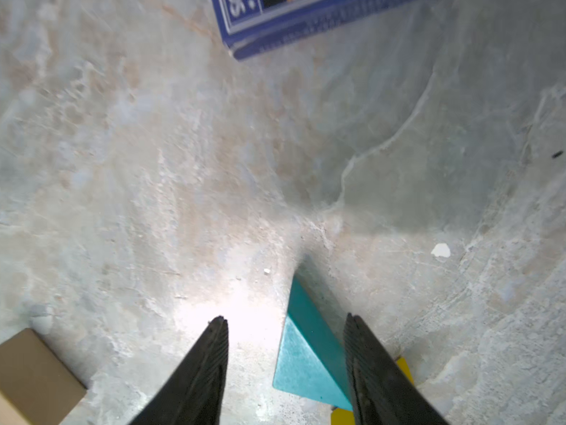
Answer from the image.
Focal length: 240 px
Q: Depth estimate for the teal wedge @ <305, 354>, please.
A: Approx. 11.9 centimetres
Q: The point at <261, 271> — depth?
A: Approx. 13.4 centimetres
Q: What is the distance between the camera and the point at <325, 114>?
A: Approx. 11.4 centimetres
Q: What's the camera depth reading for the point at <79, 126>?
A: Approx. 12.5 centimetres
